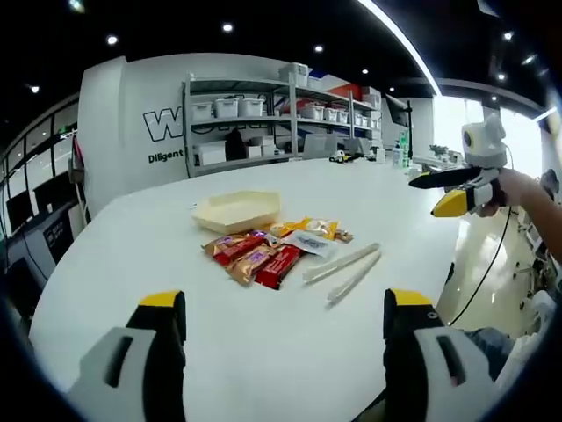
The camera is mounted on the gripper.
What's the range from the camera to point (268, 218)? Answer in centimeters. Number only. 36.3
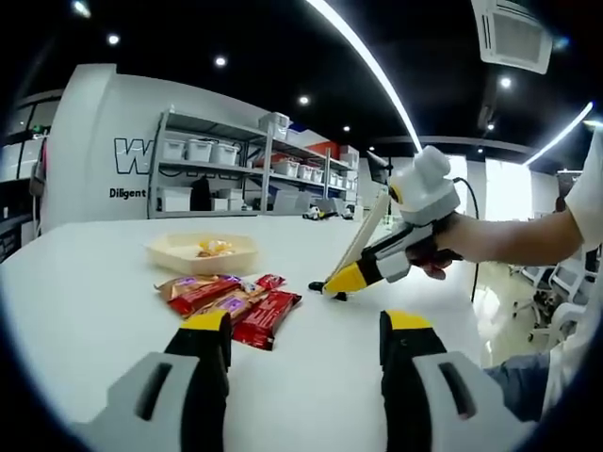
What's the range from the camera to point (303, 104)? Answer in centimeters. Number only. 343.6
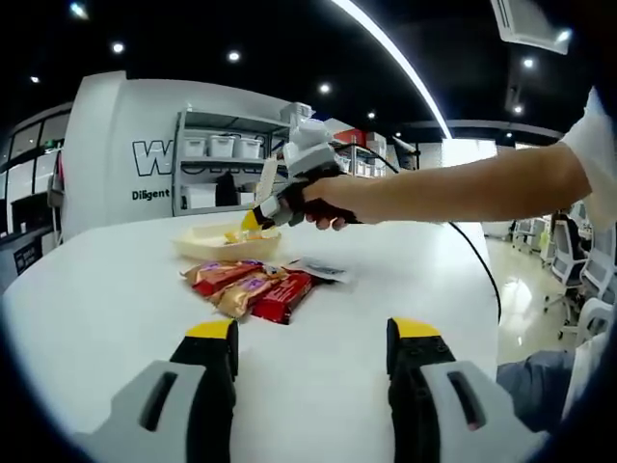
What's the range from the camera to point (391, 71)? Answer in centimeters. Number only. 237.9
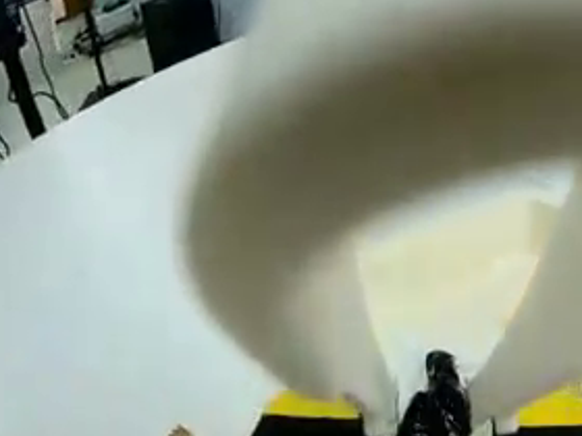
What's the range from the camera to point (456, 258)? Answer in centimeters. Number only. 21.4
